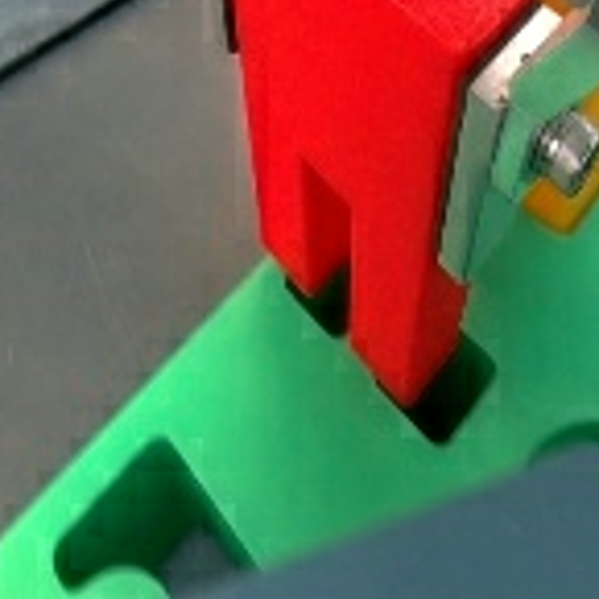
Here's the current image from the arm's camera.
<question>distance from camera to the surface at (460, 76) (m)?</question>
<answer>roughly 0.101 m</answer>
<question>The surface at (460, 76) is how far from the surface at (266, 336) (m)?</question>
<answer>roughly 0.111 m</answer>
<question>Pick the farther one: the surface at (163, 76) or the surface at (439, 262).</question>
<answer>the surface at (163, 76)</answer>
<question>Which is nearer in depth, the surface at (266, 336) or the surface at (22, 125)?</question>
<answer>the surface at (266, 336)</answer>
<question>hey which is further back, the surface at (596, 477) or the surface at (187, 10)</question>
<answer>the surface at (187, 10)</answer>
